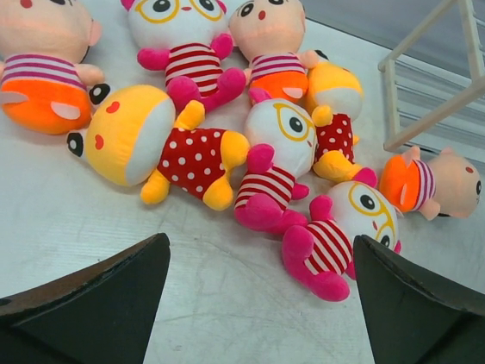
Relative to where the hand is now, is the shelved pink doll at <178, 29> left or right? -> left
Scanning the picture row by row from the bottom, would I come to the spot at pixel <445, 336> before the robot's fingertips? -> Yes.
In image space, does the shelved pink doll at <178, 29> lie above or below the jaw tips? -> In the camera image, the shelved pink doll at <178, 29> is above the jaw tips.
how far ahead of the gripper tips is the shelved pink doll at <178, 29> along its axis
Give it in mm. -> Close to 361 millimeters.
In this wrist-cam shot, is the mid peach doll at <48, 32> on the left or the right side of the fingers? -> Left, I think.
